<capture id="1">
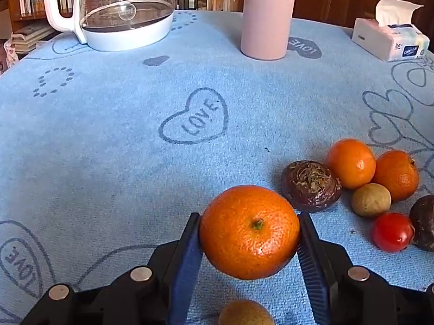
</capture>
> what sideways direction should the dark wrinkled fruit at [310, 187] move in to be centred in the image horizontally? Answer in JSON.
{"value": "left"}
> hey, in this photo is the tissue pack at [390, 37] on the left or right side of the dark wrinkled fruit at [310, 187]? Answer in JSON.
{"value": "right"}
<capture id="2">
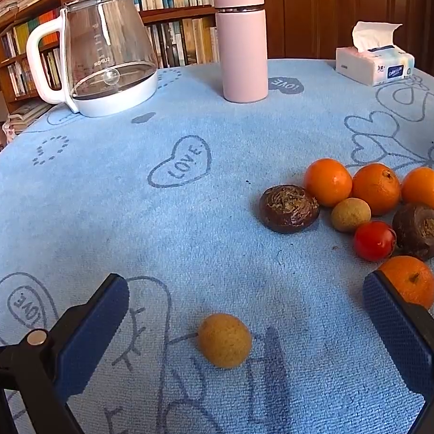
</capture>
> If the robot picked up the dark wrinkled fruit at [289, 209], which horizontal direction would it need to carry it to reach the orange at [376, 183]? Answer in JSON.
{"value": "right"}
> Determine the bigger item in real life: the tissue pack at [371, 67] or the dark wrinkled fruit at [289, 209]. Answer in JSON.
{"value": "tissue pack"}
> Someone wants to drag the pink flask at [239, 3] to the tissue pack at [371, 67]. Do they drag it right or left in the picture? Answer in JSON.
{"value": "right"}
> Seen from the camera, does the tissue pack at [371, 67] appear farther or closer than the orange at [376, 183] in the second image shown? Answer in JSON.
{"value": "farther"}
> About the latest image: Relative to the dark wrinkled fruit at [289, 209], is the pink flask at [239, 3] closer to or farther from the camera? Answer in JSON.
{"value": "farther"}
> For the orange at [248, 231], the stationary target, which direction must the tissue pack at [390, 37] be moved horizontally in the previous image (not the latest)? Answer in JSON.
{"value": "left"}
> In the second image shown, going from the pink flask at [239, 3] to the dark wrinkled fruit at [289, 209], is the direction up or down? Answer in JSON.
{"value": "down"}
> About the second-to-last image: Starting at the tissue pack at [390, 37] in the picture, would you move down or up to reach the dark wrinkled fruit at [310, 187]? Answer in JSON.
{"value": "down"}
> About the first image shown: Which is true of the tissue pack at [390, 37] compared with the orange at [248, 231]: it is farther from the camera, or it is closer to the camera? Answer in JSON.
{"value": "farther"}
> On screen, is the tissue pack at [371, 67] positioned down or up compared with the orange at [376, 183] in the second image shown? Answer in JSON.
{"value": "up"}
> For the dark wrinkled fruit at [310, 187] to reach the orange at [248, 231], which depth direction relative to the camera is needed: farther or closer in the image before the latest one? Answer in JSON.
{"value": "closer"}
